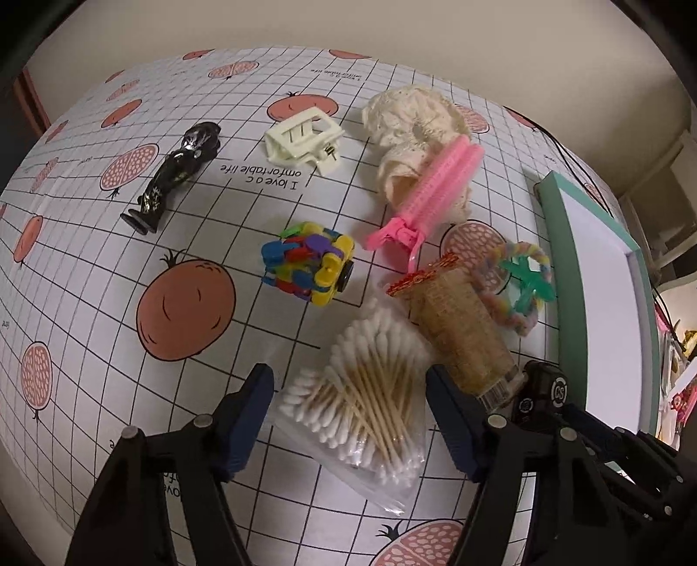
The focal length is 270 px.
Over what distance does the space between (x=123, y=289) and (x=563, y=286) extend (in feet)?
1.11

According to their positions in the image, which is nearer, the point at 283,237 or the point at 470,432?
the point at 470,432

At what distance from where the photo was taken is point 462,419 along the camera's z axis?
7.7cm

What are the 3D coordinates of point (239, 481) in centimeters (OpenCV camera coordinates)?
(-5.9, 9.9, 11.2)

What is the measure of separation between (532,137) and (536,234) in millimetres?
226

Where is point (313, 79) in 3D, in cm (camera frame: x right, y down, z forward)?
(-4.1, -26.9, 24.3)

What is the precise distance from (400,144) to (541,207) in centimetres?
17.6

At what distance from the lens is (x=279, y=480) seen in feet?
0.38

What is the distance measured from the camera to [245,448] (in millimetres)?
74

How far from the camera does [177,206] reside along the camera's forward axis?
16.1cm

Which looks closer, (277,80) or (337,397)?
(337,397)

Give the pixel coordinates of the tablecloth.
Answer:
[87,305]

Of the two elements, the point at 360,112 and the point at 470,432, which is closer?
the point at 470,432

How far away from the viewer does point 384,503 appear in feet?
0.36

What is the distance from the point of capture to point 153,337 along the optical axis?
13.0 centimetres

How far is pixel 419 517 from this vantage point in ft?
0.38

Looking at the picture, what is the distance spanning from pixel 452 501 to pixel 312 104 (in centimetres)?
35.2

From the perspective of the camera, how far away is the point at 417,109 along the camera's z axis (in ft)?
0.53
